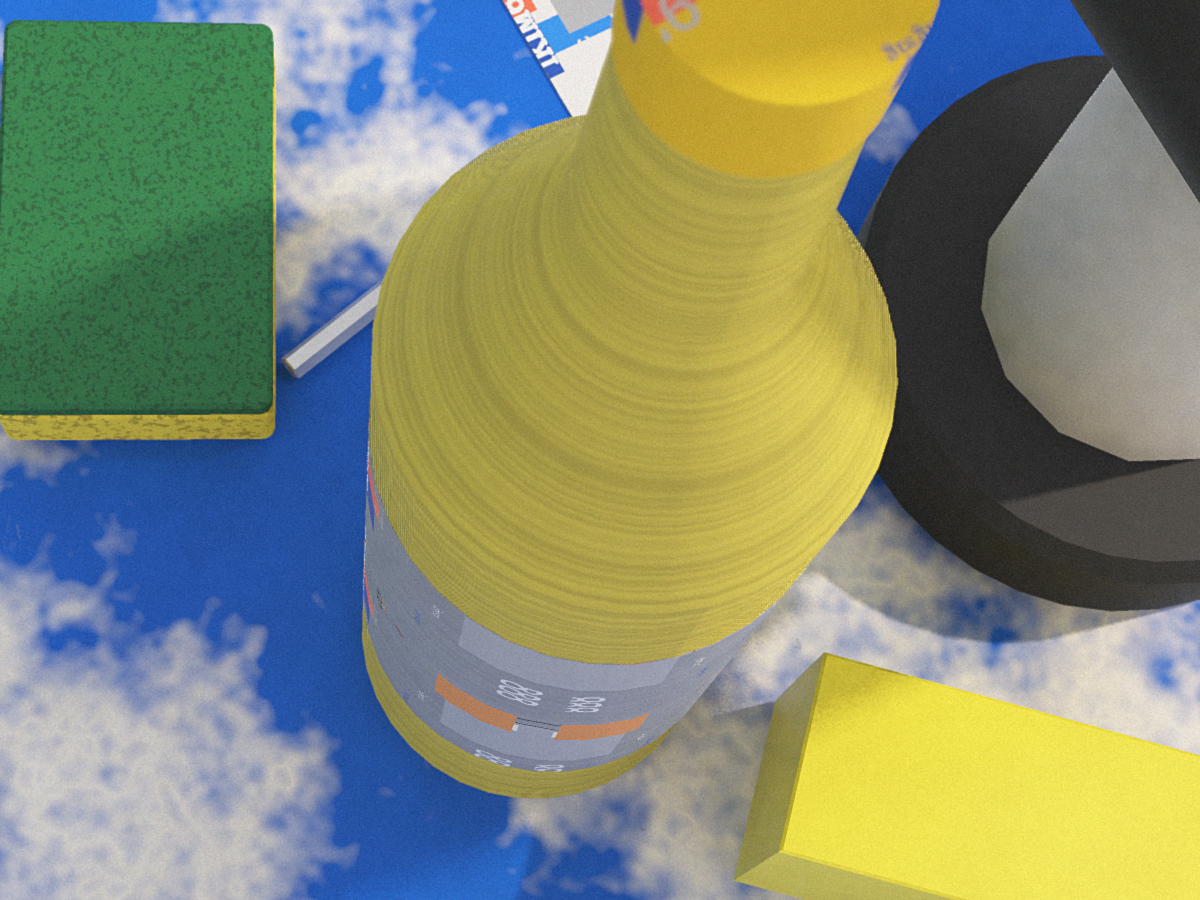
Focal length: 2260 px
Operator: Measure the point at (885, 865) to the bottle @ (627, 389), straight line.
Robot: I'd say 19.1cm.
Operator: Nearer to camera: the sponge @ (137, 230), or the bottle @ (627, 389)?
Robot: The bottle.
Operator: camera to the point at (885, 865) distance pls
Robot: The camera is 43.9cm from the point at (885, 865).
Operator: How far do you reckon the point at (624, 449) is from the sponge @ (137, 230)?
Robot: Just about 23.4cm.
